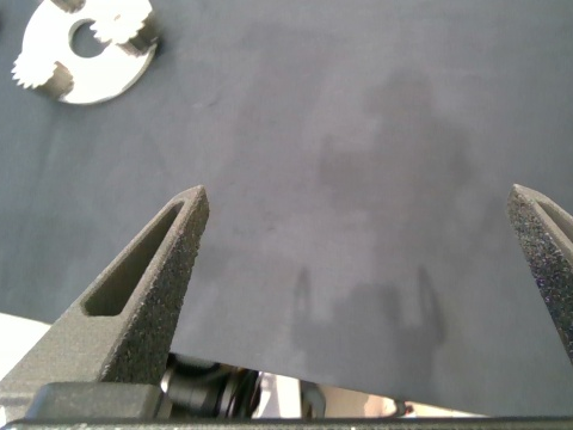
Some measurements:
<question>For this image, determine the depth of the spot at pixel (198, 65). In inches, please.</question>
<answer>around 15.5 inches</answer>
<question>How far back from the lens is the spot at pixel (199, 149)? In inches, please.</question>
<answer>around 15.0 inches</answer>
<question>I'm trying to figure out if the spot at pixel (80, 202) or the spot at pixel (302, 362) is closer to the camera. Which?</question>
<answer>the spot at pixel (302, 362)</answer>
